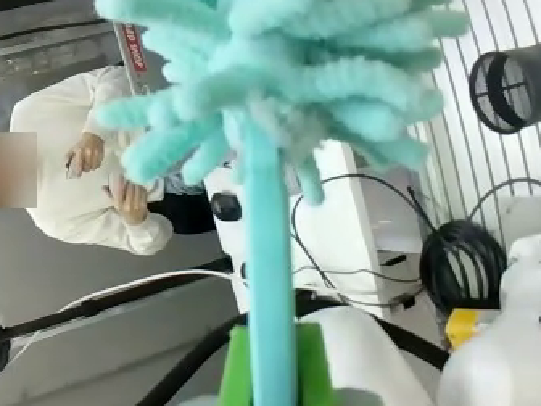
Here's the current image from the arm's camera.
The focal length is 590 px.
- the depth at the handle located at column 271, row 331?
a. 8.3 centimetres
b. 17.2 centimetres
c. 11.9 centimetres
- c. 11.9 centimetres
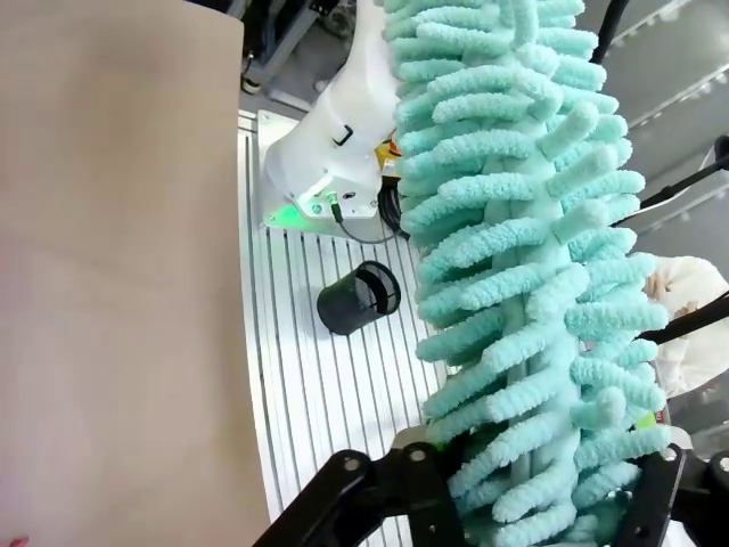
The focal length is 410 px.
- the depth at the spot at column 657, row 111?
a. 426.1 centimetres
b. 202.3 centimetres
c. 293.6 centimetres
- b. 202.3 centimetres
